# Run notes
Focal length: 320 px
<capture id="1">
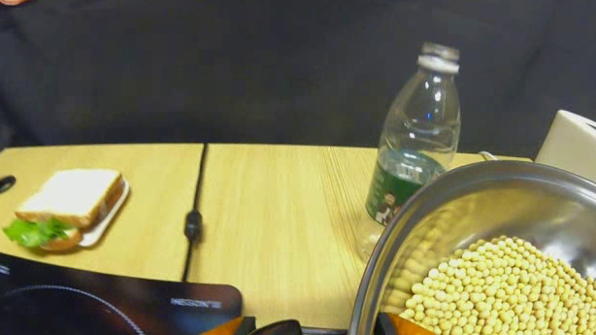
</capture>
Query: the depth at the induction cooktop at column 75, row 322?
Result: approximately 161 mm
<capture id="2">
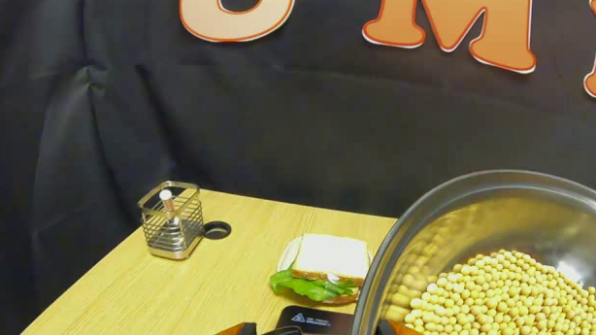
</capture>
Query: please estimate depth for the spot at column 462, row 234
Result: approximately 187 mm
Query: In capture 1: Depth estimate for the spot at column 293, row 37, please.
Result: approximately 426 mm
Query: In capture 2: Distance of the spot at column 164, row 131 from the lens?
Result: approximately 718 mm
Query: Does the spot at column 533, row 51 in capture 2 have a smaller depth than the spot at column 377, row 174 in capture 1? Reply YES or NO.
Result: NO
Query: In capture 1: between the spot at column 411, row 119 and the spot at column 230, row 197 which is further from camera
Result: the spot at column 230, row 197
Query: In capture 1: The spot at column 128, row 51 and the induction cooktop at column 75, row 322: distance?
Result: approximately 449 mm
